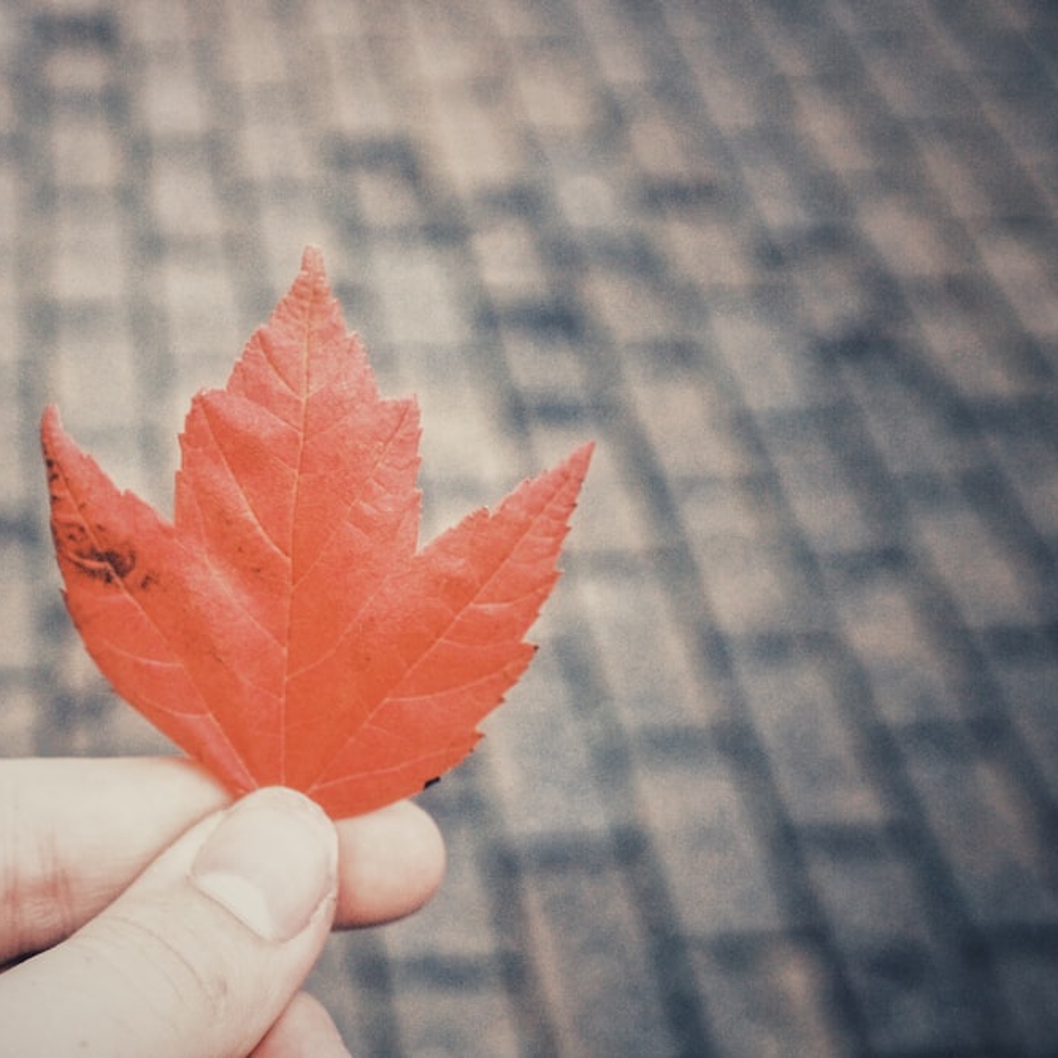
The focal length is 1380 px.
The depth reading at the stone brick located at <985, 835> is 108.5 cm.
